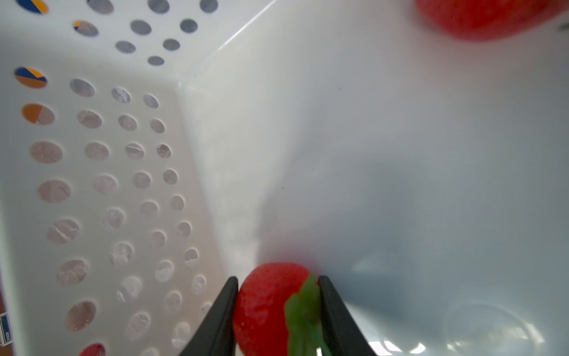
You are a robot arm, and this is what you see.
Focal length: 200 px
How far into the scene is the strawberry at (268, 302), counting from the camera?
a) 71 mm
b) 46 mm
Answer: a
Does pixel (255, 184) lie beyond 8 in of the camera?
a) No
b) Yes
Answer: a
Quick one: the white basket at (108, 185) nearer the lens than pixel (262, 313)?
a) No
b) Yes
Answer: a
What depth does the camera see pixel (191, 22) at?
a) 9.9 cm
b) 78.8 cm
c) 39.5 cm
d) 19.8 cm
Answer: a
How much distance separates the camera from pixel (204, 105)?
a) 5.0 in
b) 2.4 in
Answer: a
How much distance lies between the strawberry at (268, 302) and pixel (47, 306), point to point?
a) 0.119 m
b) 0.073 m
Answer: b
